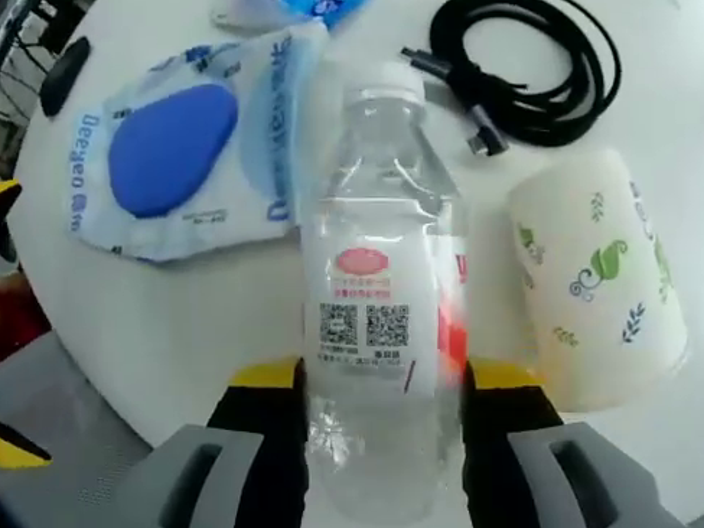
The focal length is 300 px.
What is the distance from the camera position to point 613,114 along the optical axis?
10.8cm

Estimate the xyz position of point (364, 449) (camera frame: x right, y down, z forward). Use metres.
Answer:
(0.002, 0.059, 0.085)

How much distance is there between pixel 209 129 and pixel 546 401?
0.592 ft

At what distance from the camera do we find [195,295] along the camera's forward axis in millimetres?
149

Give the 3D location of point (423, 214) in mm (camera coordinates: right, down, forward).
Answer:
(19, -13, 81)

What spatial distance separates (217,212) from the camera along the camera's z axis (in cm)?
13.4

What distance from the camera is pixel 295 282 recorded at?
13.9 cm

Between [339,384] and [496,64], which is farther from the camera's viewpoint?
[496,64]

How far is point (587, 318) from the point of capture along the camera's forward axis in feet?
0.230

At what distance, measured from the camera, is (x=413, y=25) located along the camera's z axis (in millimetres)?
127

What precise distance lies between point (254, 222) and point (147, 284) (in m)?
0.092

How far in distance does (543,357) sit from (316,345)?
0.243 feet

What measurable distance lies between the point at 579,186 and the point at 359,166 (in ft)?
0.226

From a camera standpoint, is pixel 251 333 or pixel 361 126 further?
pixel 251 333

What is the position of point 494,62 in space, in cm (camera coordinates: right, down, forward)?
(7.2, -10.2, 12.0)

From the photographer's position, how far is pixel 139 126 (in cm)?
14.6

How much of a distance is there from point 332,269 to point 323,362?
0.028 m

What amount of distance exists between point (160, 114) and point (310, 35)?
104mm

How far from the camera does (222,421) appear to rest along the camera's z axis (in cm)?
7.0

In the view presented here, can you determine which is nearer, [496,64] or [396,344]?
[396,344]

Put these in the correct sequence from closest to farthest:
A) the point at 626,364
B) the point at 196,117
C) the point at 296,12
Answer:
the point at 626,364 → the point at 296,12 → the point at 196,117

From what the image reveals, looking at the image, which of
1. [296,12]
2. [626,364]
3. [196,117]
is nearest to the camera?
[626,364]

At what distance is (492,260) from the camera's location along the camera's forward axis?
12.4 centimetres
